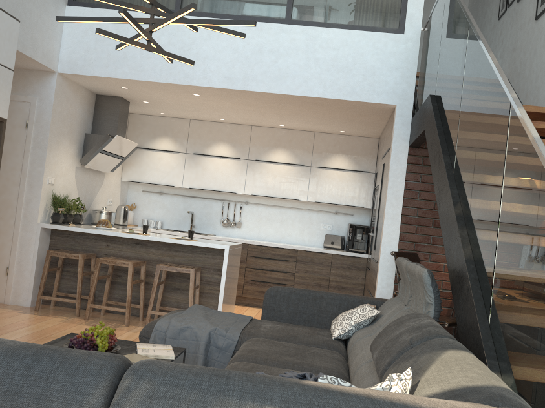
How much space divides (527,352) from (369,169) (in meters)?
5.83

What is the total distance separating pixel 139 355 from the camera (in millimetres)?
2980

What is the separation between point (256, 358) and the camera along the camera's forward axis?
304 centimetres

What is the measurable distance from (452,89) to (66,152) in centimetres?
430

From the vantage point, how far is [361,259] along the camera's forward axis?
731 centimetres

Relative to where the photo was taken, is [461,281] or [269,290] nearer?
[461,281]

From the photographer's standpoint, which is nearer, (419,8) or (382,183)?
(419,8)

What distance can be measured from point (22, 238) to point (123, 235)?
1.05 meters

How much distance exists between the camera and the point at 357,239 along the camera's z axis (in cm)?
744

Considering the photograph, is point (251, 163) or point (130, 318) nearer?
point (130, 318)

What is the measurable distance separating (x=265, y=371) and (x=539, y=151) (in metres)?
1.61

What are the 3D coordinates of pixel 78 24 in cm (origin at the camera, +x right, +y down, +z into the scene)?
(-199, -184, 592)

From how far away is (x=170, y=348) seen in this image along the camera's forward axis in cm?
324

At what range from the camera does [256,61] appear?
5703mm

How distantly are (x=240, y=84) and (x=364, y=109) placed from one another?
131 centimetres

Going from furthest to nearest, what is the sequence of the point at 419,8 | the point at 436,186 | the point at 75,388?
the point at 419,8 → the point at 436,186 → the point at 75,388

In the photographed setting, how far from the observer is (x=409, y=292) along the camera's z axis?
3651 mm

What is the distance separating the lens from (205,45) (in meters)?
5.77

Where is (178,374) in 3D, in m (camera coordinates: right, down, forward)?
(-0.22, 0.40, 1.37)

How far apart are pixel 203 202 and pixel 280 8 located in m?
3.26

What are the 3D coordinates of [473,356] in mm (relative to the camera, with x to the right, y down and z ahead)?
(680, 517, 1924)

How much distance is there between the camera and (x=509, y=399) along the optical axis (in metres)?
1.42

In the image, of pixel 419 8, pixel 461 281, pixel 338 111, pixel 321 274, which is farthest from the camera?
pixel 321 274
